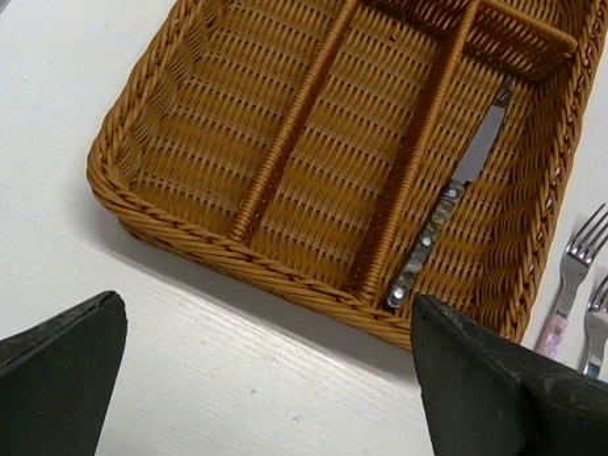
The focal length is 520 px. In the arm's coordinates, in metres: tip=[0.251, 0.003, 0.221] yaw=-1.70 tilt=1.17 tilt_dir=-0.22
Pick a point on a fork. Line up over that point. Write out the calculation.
Fork: at (587, 242)
Going straight down, the gripper lands at: (215, 355)
Error right in the picture ≈ 0.297 m
Error up in the picture ≈ 0.094 m
Picture right, in the arm's axes = (cos(yaw), sin(yaw)) = (cos(-1.70), sin(-1.70)) = (-0.129, -0.992)
Picture up, in the arm's axes = (-sin(yaw), cos(yaw)) = (0.992, -0.129)
Move = error right · picture right + error up · picture up = 0.297 · (-0.129, -0.992) + 0.094 · (0.992, -0.129) = (0.055, -0.307) m
New position = tip + move = (0.251, 0.003) + (0.055, -0.307) = (0.306, -0.304) m
Distance to move = √(0.055² + (-0.307)²) = 0.312 m
Lined up already (within 0.02 m)? 0.312 ≥ 0.02, so no
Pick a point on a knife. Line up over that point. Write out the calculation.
Knife: at (470, 166)
Going straight down, the gripper lands at: (215, 355)
Error right in the picture ≈ 0.193 m
Error up in the picture ≈ 0.148 m
Picture right, in the arm's axes = (cos(yaw), sin(yaw)) = (cos(-1.70), sin(-1.70)) = (-0.129, -0.992)
Picture up, in the arm's axes = (-sin(yaw), cos(yaw)) = (0.992, -0.129)
Move = error right · picture right + error up · picture up = 0.193 · (-0.129, -0.992) + 0.148 · (0.992, -0.129) = (0.122, -0.211) m
New position = tip + move = (0.251, 0.003) + (0.122, -0.211) = (0.373, -0.208) m
Distance to move = √(0.122² + (-0.211)²) = 0.244 m
Lined up already (within 0.02 m)? 0.244 ≥ 0.02, so no
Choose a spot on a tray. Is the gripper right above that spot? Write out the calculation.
Tray: at (281, 142)
Going straight down, the gripper lands at: (215, 355)
Error right in the picture ≈ 0.032 m
Error up in the picture ≈ 0.128 m
Picture right, in the arm's axes = (cos(yaw), sin(yaw)) = (cos(-1.70), sin(-1.70)) = (-0.129, -0.992)
Picture up, in the arm's axes = (-sin(yaw), cos(yaw)) = (0.992, -0.129)
Move = error right · picture right + error up · picture up = 0.032 · (-0.129, -0.992) + 0.128 · (0.992, -0.129) = (0.123, -0.048) m
New position = tip + move = (0.251, 0.003) + (0.123, -0.048) = (0.374, -0.045) m
Distance to move = √(0.123² + (-0.048)²) = 0.132 m
Lined up (within 0.02 m)? 0.132 ≥ 0.02, so no
